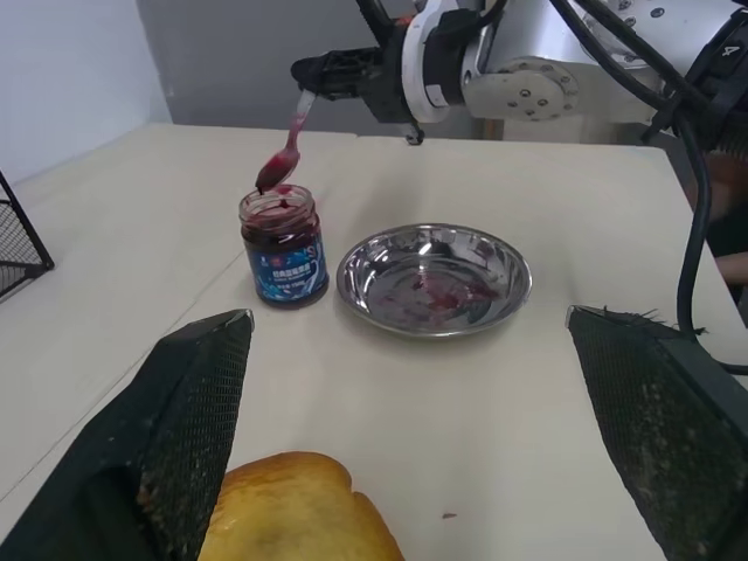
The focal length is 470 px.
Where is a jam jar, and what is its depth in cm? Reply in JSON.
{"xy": [282, 234], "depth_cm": 30.8}
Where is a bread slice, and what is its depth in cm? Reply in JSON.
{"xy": [286, 507], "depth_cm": 20.4}
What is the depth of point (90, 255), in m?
0.428
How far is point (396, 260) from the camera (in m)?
0.373
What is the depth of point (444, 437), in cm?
24.8
